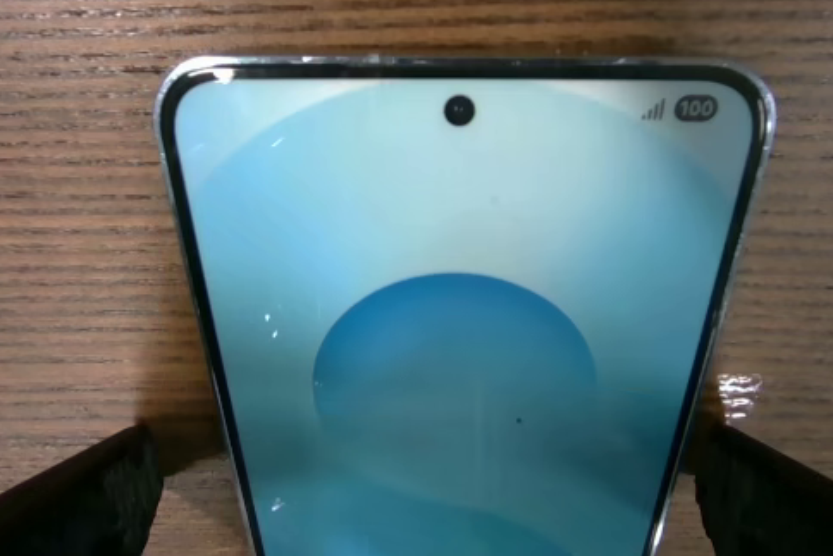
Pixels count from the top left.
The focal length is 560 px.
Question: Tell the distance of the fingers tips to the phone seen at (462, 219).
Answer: 1.8 inches.

